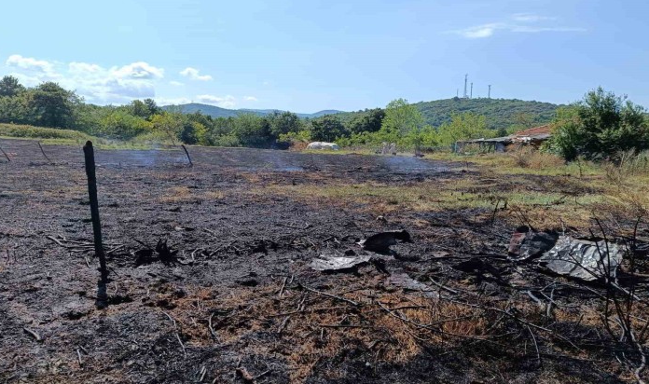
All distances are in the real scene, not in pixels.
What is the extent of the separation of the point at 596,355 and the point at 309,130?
6138cm

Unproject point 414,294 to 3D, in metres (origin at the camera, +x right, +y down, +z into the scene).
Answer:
(1.00, 1.14, 4.75)

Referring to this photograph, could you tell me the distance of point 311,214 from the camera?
31.2ft

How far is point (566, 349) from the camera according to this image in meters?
3.61

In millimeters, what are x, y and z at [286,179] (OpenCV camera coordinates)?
(-1524, -510, 17306)

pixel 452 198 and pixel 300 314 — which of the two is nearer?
pixel 300 314

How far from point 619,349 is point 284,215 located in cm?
675

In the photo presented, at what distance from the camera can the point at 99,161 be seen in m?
22.8

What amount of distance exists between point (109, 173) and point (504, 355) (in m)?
17.0

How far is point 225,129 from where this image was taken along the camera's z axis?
68962 mm

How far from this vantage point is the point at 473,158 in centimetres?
3429

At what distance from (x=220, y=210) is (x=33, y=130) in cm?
4510

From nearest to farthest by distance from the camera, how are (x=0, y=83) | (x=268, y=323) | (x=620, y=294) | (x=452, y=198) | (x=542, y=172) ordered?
(x=268, y=323)
(x=620, y=294)
(x=452, y=198)
(x=542, y=172)
(x=0, y=83)

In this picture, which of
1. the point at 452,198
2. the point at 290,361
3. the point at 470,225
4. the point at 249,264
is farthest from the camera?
the point at 452,198

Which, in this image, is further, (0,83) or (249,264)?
(0,83)

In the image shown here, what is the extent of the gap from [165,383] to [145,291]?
1877 mm

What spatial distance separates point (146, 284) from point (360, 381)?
9.45 ft

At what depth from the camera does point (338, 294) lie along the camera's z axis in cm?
468

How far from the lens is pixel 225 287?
4.87 metres

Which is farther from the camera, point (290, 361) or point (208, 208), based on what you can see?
point (208, 208)

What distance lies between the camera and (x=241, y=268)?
5580 mm

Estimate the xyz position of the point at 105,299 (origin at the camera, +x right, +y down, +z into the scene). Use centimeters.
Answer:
(-222, 109, 436)

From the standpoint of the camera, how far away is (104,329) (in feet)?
12.1
